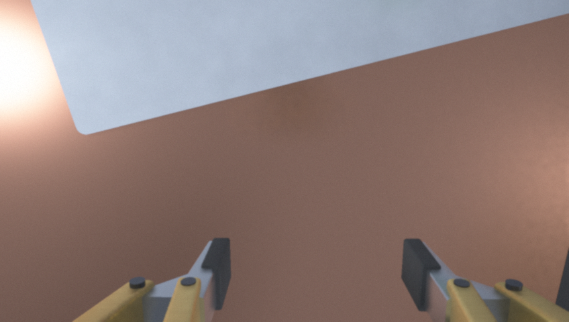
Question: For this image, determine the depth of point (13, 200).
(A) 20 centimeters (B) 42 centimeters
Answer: B

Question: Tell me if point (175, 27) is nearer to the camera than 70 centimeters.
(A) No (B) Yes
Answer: B

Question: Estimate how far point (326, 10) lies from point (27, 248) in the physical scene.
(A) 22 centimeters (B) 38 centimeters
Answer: B

